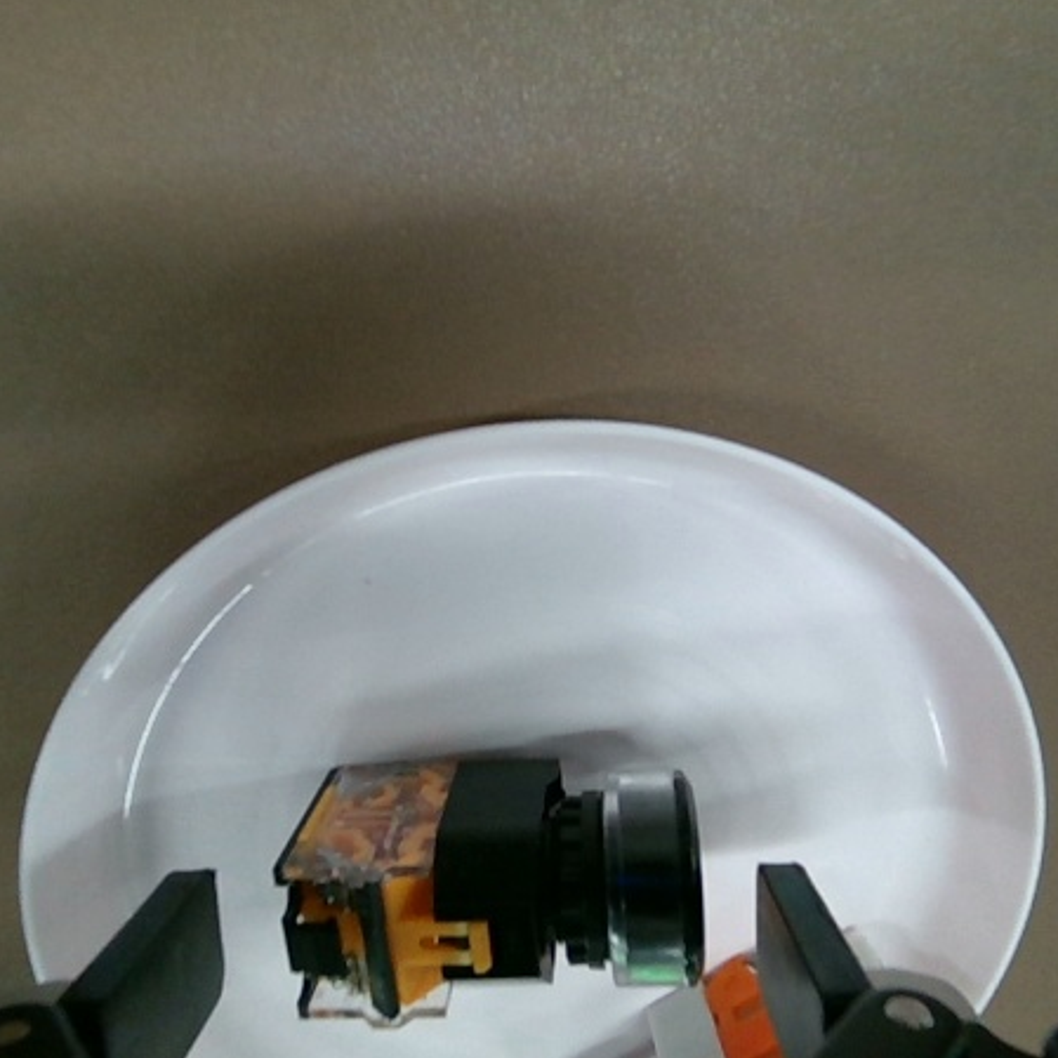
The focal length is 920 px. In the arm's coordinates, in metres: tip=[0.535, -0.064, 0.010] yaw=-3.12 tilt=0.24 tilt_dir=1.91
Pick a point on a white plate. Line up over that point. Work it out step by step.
White plate: pixel (602, 594)
Going straight down, the gripper lands at: (487, 882)
Gap right in the picture ≈ 0.023 m
Gap up in the picture ≈ 0.050 m
Picture right, in the arm's axes = (cos(yaw), sin(yaw)) = (cos(-3.12), sin(-3.12)) = (-1.000, -0.022)
Picture up, in the arm's axes = (-sin(yaw), cos(yaw)) = (0.022, -1.000)
Move = gap right × picture right + gap up × picture up = 0.023 × (-1.000, -0.022) + 0.050 × (0.022, -1.000) = (-0.022, -0.051) m
Goal = tip + move = (0.535, -0.064) + (-0.022, -0.051) = (0.513, -0.115) m
Distance to move = √((-0.022)² + (-0.051)²) = 0.056 m
Already lined up (within 0.02 m)? 0.056 ≥ 0.02, so no
